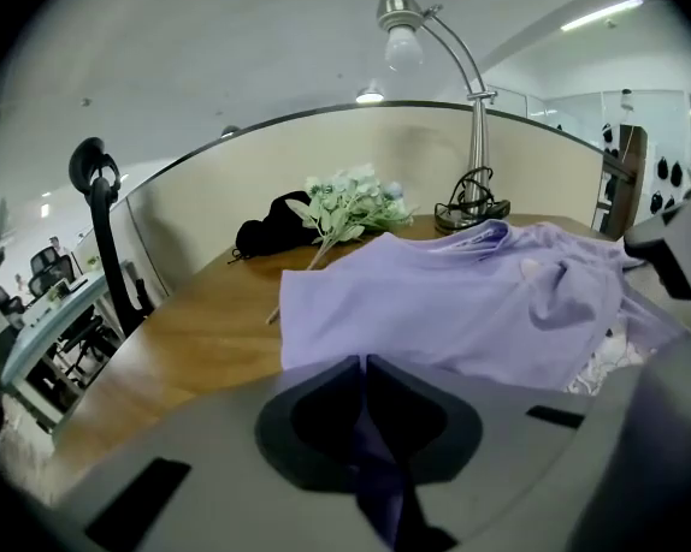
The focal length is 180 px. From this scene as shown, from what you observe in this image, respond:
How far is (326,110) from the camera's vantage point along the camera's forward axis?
0.313 metres

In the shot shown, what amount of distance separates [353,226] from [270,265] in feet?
0.475

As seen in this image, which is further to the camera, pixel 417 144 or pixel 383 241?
pixel 417 144

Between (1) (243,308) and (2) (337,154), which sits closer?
(1) (243,308)

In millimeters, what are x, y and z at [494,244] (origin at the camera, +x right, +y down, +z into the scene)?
(185, -38, 183)

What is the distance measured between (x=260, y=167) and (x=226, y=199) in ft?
0.445

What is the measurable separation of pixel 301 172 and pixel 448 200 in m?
0.355

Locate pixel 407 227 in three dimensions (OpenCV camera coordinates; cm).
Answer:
(12.1, -9.4, 33.4)

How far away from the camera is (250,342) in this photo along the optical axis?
0.148m

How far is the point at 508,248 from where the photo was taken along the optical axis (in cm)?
17.7

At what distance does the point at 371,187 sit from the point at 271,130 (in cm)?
30.0

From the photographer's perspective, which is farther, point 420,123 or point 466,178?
point 420,123

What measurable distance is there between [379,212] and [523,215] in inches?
16.67

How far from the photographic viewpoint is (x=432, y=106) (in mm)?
277

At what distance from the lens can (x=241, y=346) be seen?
5.68 inches

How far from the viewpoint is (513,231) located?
17.8 centimetres

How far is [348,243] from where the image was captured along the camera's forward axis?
11.49 inches

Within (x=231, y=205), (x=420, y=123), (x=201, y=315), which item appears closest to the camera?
(x=201, y=315)

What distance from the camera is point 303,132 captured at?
336 mm

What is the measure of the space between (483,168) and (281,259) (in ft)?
1.224

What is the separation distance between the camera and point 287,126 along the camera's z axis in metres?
0.331

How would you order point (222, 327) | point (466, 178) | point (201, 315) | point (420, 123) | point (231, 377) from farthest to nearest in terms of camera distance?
point (420, 123)
point (466, 178)
point (201, 315)
point (222, 327)
point (231, 377)

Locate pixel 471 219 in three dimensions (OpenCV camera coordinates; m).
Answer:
(0.210, -0.094, 0.255)
